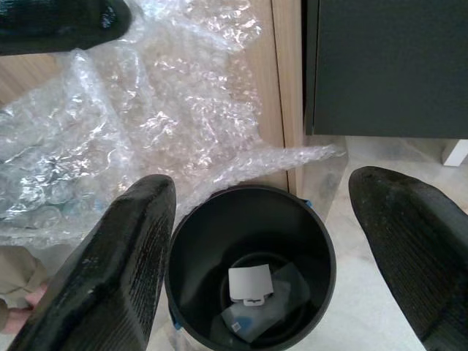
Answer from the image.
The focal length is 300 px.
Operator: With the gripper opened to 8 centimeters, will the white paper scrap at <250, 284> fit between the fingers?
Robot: Nope
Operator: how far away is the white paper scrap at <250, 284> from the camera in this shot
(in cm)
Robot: 69.3 centimeters
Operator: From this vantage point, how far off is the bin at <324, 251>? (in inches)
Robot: 19.1 inches
